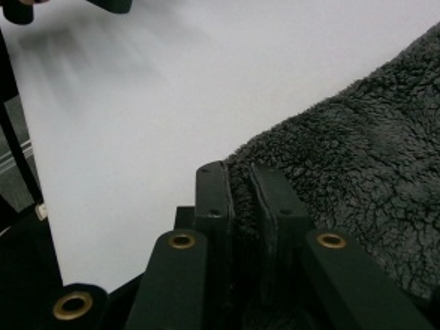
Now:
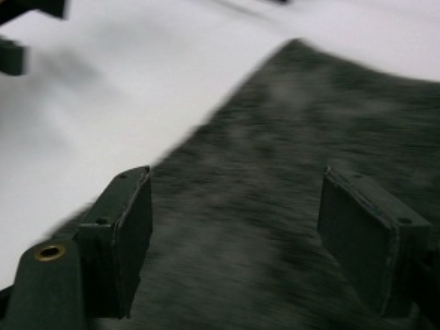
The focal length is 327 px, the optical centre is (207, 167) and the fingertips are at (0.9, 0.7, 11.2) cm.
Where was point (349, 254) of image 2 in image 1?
out of view
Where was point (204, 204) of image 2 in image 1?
[395, 192]
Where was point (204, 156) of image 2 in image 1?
[379, 121]
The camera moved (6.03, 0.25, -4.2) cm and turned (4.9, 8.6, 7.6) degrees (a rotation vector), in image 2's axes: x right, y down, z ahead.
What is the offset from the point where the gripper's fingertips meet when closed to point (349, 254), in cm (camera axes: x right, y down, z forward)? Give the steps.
In image 1: out of view, so can't triangulate
Depth ≈ 8.6 cm
Right of the camera = (x - centre x) × depth / focal length = (349 - 207) × 8.6 / 327 = 3.7 cm
Down from the camera = (y - centre y) × depth / focal length = (254 - 167) × 8.6 / 327 = 2.3 cm
From the fingertips = (right, down, depth) - fingertips = (3.7, 2.3, 8.6) - (0.9, 0.7, 11.2) = (2.8, 1.6, -2.6) cm
Between the fingers? maybe
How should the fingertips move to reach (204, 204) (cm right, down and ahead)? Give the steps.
In image 1: (395, 192)
Lens distortion: small
Corrected for the turn = (395, 192) rotated by (-4.9, -8.6, -7.6) degrees = (339, 197)
Parallax in x = 339 - 204 = 135 px
Pixels from centre = 339 - 207 = 132 px
Depth = (focal length × move right - pixels from centre × move ahead) / parallax = (327 × 6.03 - 132 × (-4.2)) / 135 = (1971.81 - (-554.4)) / 135 = 2526.21 / 135 = 18.7 cm
Right of the camera = (x - centre x) × depth / focal length = (204 - 207) × 18.7 / 327 = -0.2 cm
Down from the camera = (y - centre y) × depth / focal length = (204 - 167) × 18.7 / 327 = 2.1 cm
From the fingertips = (right, down, depth) - fingertips = (-0.2, 2.1, 18.7) - (0.9, 0.7, 11.2) = (-1.1, 1.4, 7.5) cm
Between the fingers? no
